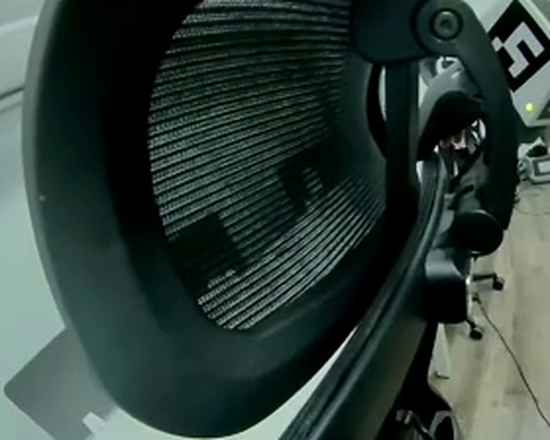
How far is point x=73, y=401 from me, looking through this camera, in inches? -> about 20.3 in
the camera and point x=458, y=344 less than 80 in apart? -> yes
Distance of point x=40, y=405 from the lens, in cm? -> about 46.2 cm
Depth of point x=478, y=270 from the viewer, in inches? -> about 58.6 in
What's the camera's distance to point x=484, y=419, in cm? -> about 74.6 cm
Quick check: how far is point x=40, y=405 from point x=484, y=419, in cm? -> about 134.1 cm
